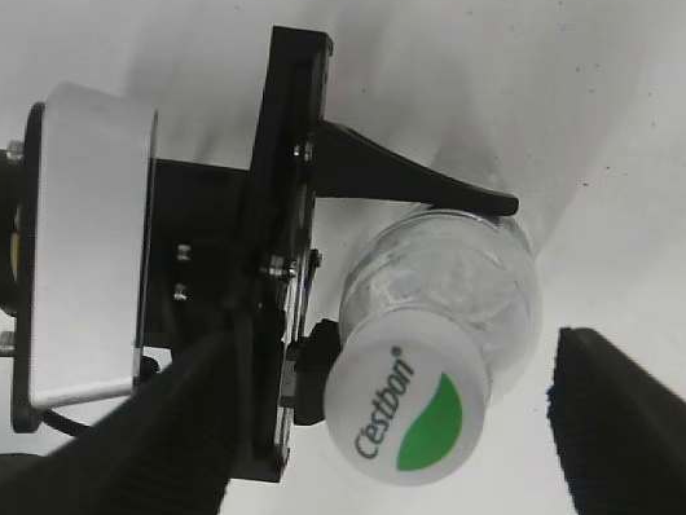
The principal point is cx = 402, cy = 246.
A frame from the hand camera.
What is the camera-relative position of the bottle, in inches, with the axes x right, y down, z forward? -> (0.3, 0.6, 5.5)
